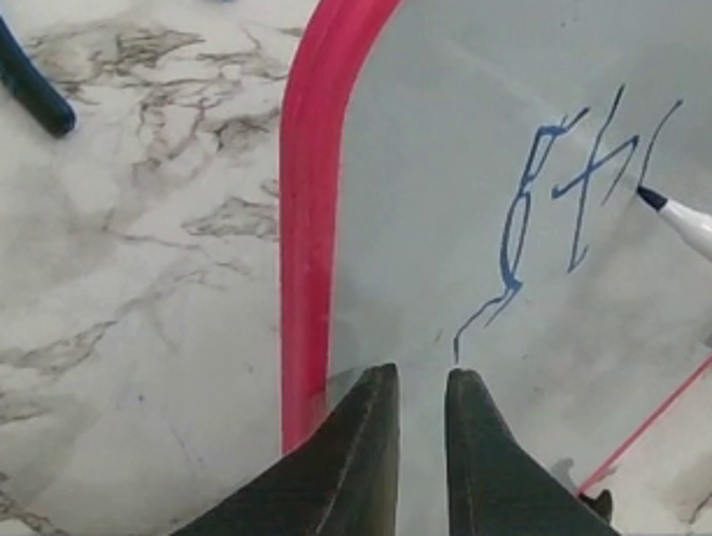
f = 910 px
Q1. Can you estimate how far the spot at (68, 490) is from the spot at (459, 360) in cm? Number only.
A1. 21.0

Q2. is the spot at (133, 22) closer than 80 cm to the camera
A2. Yes.

Q3. For the log: distance between the spot at (629, 140) and the spot at (17, 45) in cm? Number only.
A3. 29.4

Q4. How far away from the viewer does the spot at (17, 45) sit in cm? Number only.
A4. 38.7

Q5. the spot at (629, 140) further from lens than the spot at (373, 10)
A5. Yes.

Q6. How far does the spot at (459, 360) lie from the point of view of this shot in cm? Number only.
A6. 17.5

Q7. The spot at (226, 208) is how far from the camera in cm? Number only.
A7. 40.4

Q8. Say the depth of the spot at (68, 490). In cm, please. Number only.
A8. 33.6

